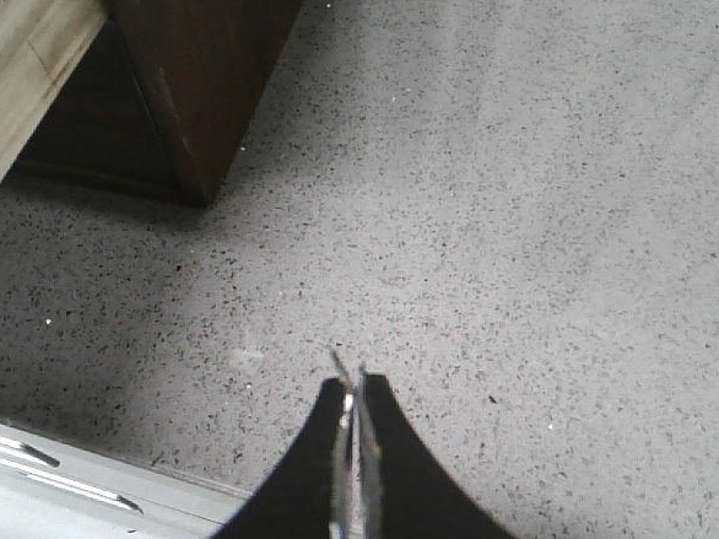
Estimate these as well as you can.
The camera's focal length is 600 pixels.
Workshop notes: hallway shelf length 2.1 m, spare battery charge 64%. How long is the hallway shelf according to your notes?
2.1 m
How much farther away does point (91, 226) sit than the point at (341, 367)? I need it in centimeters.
Approximately 4.5 centimeters
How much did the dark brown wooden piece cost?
I can't tell from the photo.
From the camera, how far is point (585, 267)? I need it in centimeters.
Approximately 30.0 centimeters
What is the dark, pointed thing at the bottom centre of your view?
It looks like my own gripper.
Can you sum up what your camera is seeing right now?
I see a speckled grey surface with a dark brown wooden structure at the upper left, a pale metallic edge at the lower left, and my dark gripper at the bottom.
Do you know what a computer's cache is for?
A cache keeps frequently used data close at hand so it can be accessed faster.
